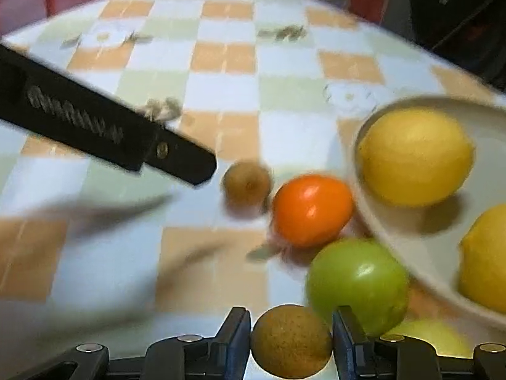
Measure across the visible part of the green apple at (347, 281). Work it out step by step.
Real span ≈ 4.5 cm
Edges: (309, 267), (408, 303)
Span in the image = √((408 - 309)² + (303 - 267)²) = 105 px
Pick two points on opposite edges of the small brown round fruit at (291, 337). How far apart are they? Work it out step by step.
Real span ≈ 2.3 cm
Edges: (291, 304), (291, 379)
Span in the image = 379 - 304 = 75 px
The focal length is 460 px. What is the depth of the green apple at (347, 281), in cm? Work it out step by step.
Distance = focal length × real span / span in the image = 460 × 4.5 / 105 = 19.7 cm
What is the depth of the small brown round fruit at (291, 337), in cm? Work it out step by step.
Distance = focal length × real span / span in the image = 460 × 2.3 / 75 = 14.1 cm
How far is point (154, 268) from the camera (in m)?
0.225
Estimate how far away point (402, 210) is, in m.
0.264
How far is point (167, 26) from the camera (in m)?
0.413
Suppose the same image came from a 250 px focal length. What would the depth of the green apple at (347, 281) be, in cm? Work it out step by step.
Distance = focal length × real span / span in the image = 250 × 4.5 / 105 = 10.7 cm
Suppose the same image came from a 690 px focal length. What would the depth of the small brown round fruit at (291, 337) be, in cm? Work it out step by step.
Distance = focal length × real span / span in the image = 690 × 2.3 / 75 = 21.2 cm
